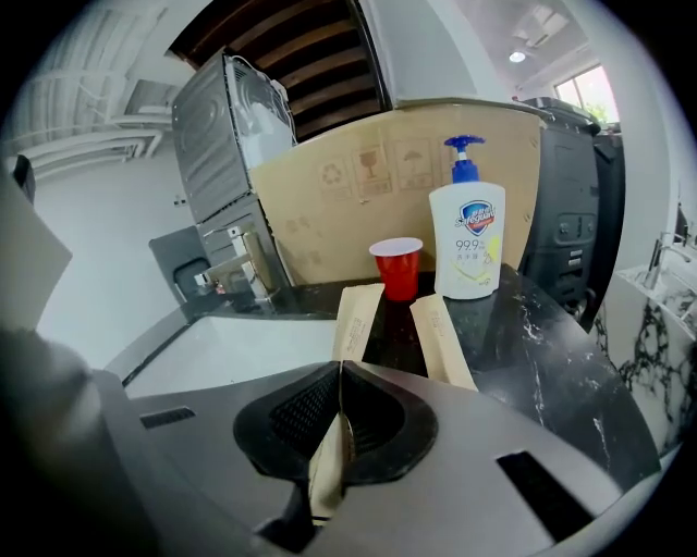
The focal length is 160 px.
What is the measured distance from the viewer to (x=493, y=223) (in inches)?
5.51

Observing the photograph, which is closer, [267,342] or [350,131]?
[350,131]

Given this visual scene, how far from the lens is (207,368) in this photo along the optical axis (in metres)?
0.198

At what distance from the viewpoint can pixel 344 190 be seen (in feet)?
0.781

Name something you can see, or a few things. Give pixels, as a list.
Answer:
- thin tan paper-wrapped toiletry packet (327, 471)

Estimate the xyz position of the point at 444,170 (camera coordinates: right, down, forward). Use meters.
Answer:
(0.131, -0.147, 0.181)

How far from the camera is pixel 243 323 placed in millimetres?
294

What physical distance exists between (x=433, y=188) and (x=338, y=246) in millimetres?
184

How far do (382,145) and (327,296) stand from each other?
0.261 meters

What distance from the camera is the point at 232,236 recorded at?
280 millimetres

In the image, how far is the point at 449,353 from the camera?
0.359 feet

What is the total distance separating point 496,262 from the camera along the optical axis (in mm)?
159

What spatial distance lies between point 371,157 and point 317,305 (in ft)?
0.822

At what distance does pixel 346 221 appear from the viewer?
26.7cm

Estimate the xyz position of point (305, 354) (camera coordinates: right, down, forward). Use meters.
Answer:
(-0.054, 0.096, 0.193)

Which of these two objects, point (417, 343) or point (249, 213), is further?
point (249, 213)

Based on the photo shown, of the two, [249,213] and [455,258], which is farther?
[249,213]

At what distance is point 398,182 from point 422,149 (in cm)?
5.6
